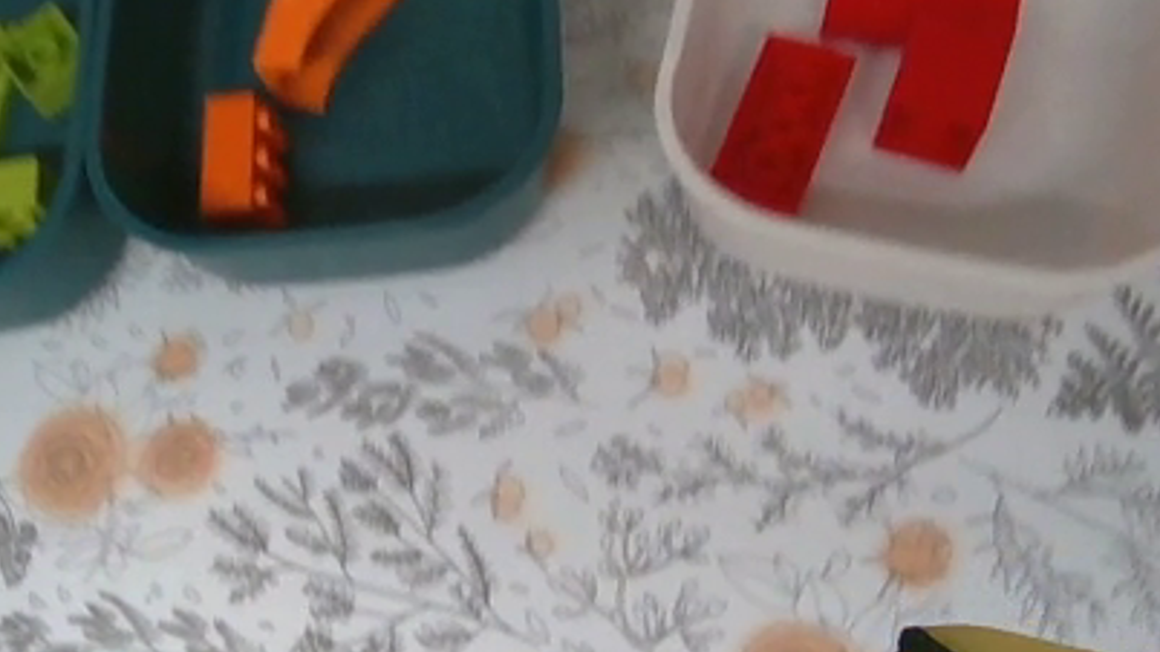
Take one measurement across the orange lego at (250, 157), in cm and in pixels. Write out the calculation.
Actual span ≈ 2.8 cm
Edge pixels: (203, 157), (281, 157)
Span in the image = 281 - 203 = 78 px
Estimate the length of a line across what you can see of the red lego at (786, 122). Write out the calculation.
Actual span ≈ 3.1 cm
Edge pixels: (739, 104), (825, 138)
Span in the image = √((825 - 739)² + (138 - 104)²) = 92 px
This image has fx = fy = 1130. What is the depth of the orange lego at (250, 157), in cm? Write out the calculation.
Distance from the camera = focal length × actual span / span in the image = 1130 × 2.8 / 78 = 40.6 cm
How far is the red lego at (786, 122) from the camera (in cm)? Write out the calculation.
Distance from the camera = focal length × actual span / span in the image = 1130 × 3.1 / 92 = 38.1 cm
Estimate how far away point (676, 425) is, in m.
0.378
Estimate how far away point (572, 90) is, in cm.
43.6
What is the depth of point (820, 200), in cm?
39.6
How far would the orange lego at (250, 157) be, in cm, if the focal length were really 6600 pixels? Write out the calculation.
Distance from the camera = focal length × actual span / span in the image = 6600 × 2.8 / 78 = 236.9 cm
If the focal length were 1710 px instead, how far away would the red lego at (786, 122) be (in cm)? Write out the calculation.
Distance from the camera = focal length × actual span / span in the image = 1710 × 3.1 / 92 = 57.6 cm
